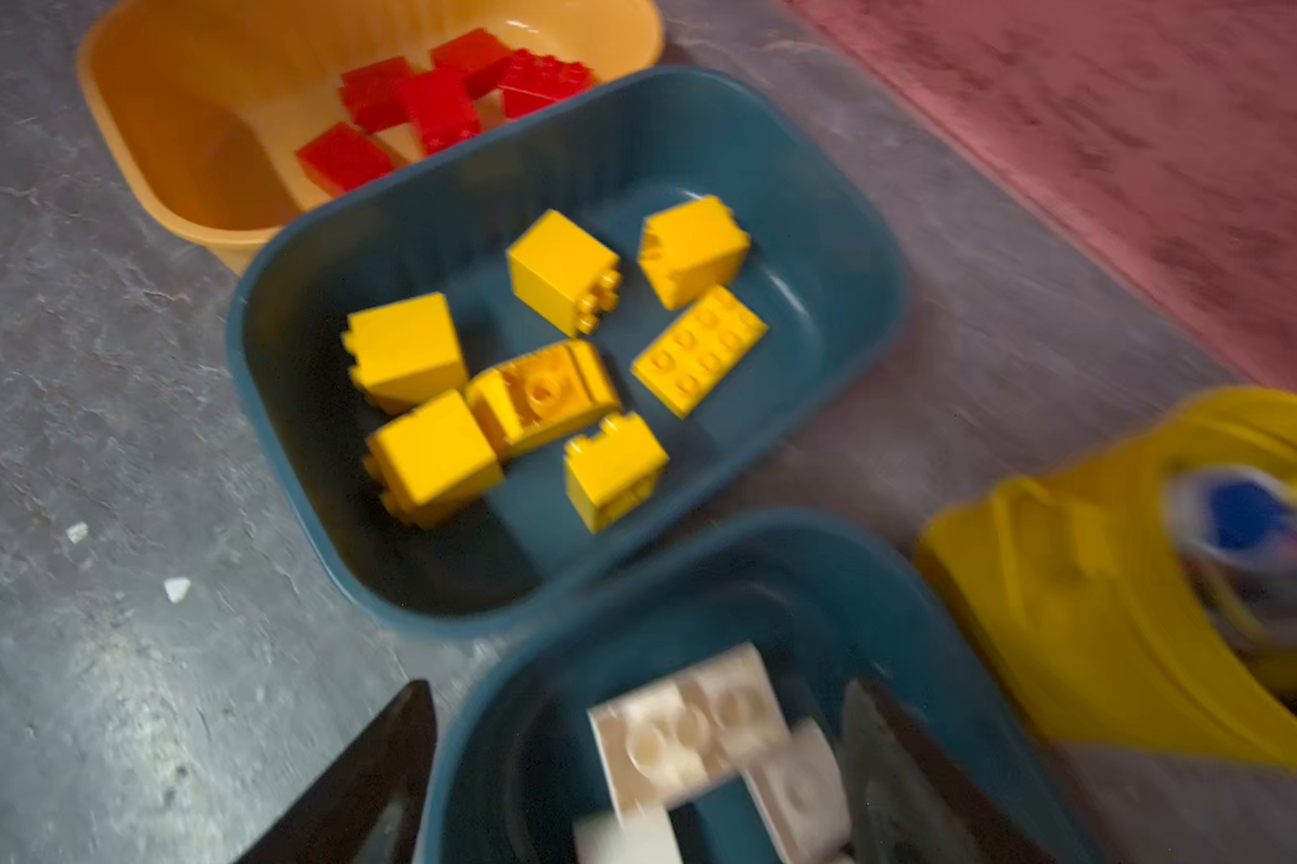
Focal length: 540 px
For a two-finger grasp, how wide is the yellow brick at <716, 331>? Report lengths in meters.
roughly 0.034 metres
